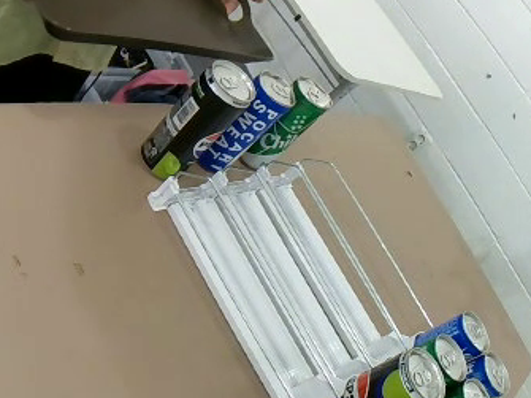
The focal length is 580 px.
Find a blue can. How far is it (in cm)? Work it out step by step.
Position in the image: (275, 97)
Opposite edges: (214, 172), (283, 79)
Apparent size = √((283 − 214)² + (172 − 79)²) = 116 px
Physical size ≈ 12.9 cm
Distance = focal length × physical size / apparent size = 580 × 12.9 / 116 = 64.5 cm
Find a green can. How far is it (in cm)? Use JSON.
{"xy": [314, 100], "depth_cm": 64.9}
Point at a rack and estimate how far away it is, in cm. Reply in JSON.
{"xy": [306, 332], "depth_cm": 63.4}
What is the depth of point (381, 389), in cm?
49.5
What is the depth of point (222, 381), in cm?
52.7
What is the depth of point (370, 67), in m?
1.320
